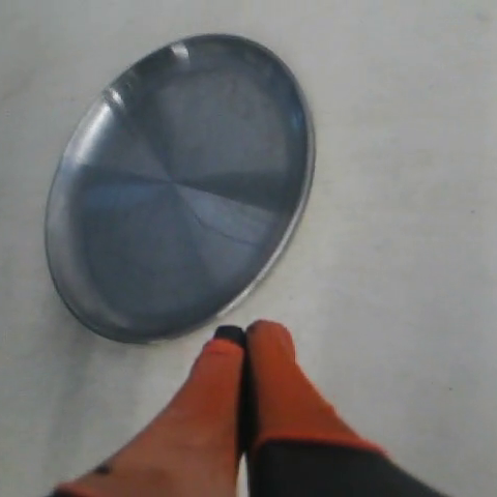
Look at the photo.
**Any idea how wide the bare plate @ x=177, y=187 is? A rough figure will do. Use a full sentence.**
The bare plate @ x=177, y=187 is approximately 27 centimeters in width.

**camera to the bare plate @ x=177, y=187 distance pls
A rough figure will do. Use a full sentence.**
Looking through the camera, the bare plate @ x=177, y=187 is about 43 centimeters away.

